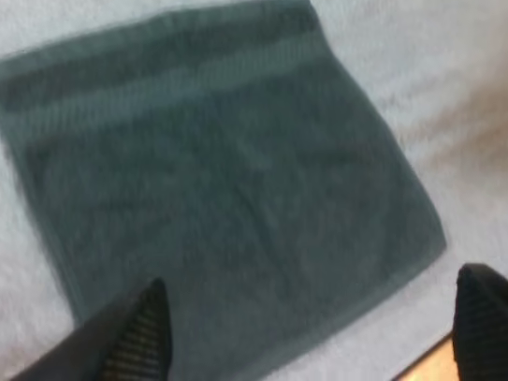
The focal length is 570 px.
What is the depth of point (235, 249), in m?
0.413
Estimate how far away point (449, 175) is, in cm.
52.1
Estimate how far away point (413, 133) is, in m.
0.518
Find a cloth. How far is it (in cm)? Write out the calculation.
Location: (198, 149)
Edges: (150, 19), (295, 356)
Span in the image = sqrt((295 - 150)^2 + (356 - 19)^2) = 367 px
Actual span: about 27.5 cm
Depth = focal length * actual span / span in the image = 570 * 27.5 / 367 = 42.7 cm
